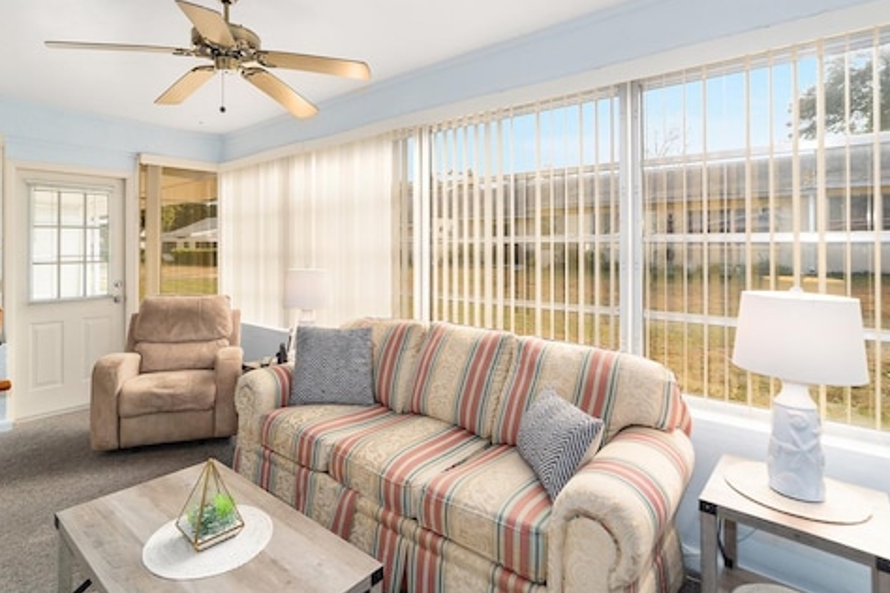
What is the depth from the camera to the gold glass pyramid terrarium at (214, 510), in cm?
158.3
